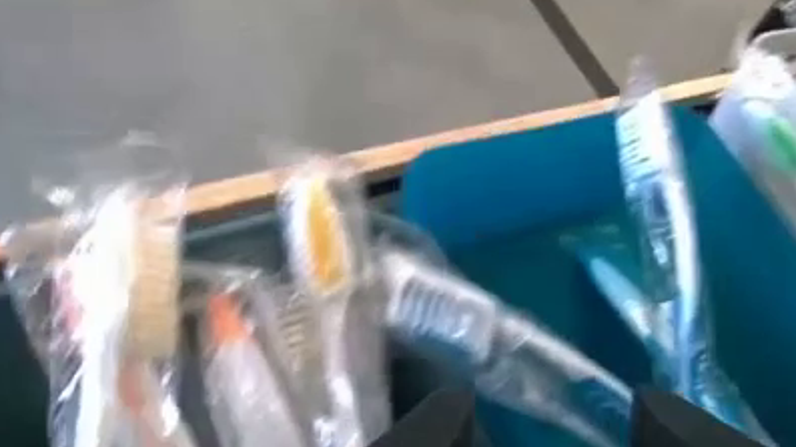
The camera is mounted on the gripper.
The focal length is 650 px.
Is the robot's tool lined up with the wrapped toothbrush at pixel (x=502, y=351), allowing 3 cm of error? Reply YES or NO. YES
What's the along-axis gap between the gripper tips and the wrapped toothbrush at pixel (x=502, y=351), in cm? 5 cm
